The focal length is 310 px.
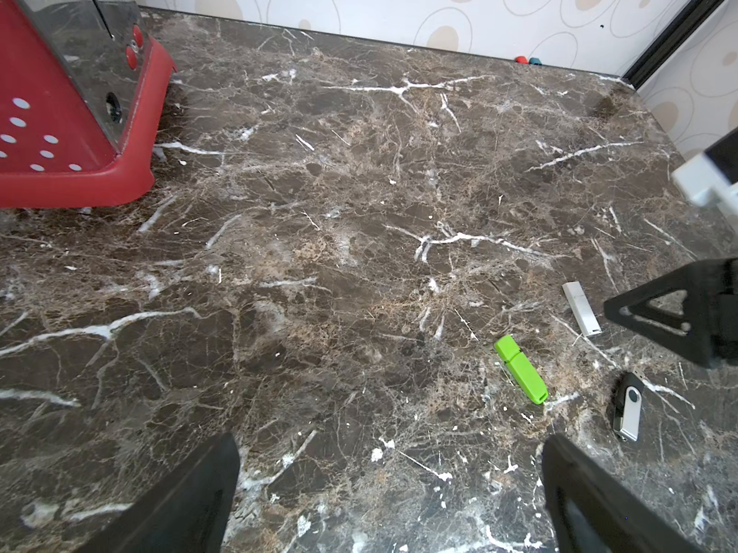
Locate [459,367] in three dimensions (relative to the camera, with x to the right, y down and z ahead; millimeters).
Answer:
(82, 77, 274)

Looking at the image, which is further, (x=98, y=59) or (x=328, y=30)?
(x=328, y=30)

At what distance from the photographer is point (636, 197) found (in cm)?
42.7

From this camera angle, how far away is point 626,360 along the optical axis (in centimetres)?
31.2

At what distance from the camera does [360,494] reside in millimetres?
222

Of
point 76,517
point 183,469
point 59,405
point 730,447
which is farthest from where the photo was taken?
point 730,447

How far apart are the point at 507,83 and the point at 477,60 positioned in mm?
60

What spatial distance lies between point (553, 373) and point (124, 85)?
43.6cm

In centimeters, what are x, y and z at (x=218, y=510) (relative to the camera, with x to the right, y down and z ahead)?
(-4.1, 6.1, 8.8)

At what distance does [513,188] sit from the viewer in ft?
1.256

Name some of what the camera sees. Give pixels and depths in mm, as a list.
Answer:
- black drive (627, 407): 278 mm
- green drive (520, 368): 275 mm

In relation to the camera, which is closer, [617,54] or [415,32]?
[415,32]

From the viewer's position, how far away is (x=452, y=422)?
0.832ft

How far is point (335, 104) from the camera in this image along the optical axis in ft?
1.245

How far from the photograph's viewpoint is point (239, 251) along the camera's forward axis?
0.916 ft

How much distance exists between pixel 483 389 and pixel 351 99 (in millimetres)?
346

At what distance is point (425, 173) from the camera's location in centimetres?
36.1

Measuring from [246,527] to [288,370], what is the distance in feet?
0.310
